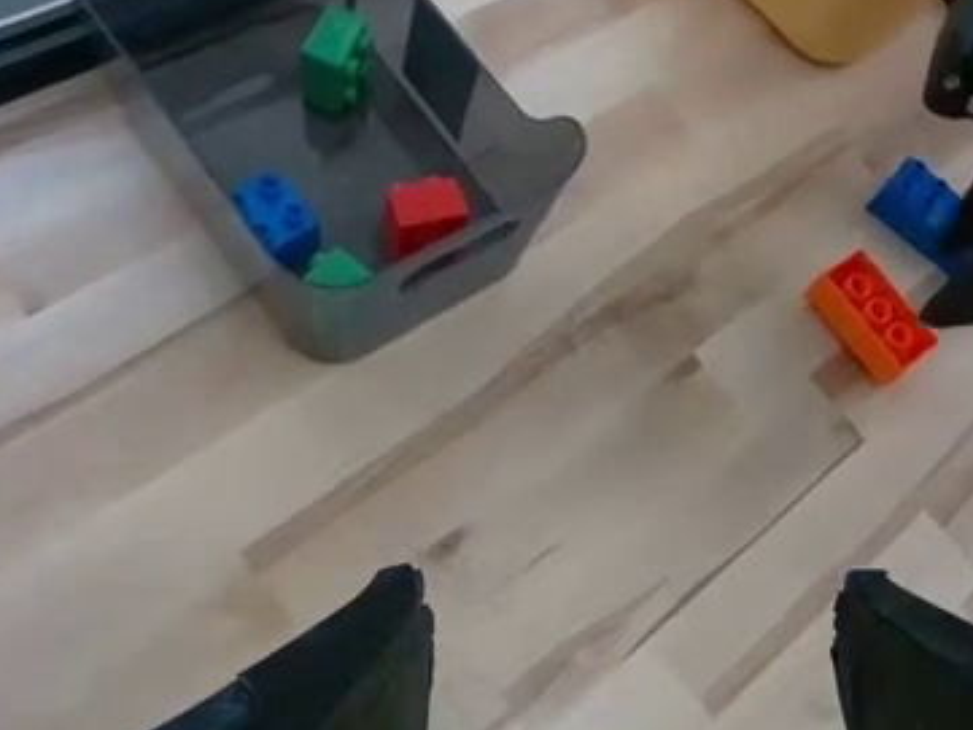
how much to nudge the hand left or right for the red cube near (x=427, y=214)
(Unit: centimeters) 6.8 cm left
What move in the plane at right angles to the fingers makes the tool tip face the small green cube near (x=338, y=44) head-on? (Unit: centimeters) 11.0 cm left, 9.6 cm up
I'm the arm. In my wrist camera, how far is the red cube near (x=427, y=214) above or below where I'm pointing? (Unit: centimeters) 2.5 cm up
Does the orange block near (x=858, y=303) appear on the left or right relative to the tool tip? right
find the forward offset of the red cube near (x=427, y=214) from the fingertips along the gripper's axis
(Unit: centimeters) 29.4 cm
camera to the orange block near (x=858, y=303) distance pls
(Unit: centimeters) 44.1 cm
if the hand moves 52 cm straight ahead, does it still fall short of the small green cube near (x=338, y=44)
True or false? false
